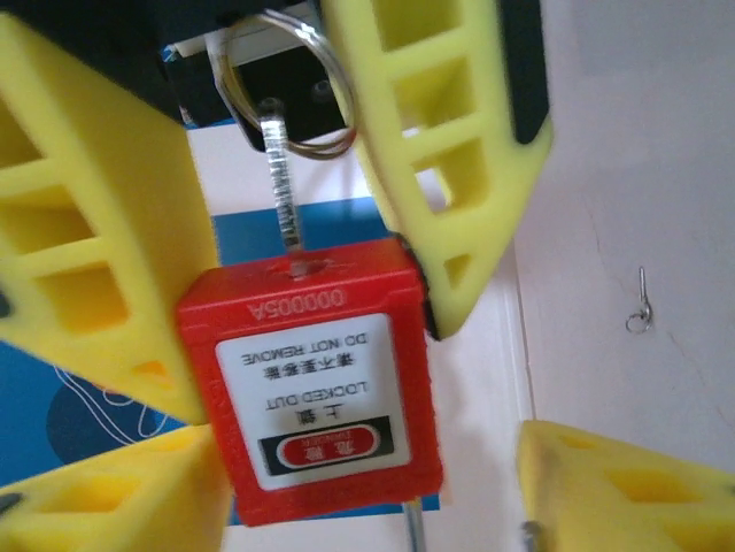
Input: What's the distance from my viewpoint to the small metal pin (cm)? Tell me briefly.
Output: Around 27.4 centimetres.
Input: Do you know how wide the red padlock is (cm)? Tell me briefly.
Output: Just about 3.6 centimetres.
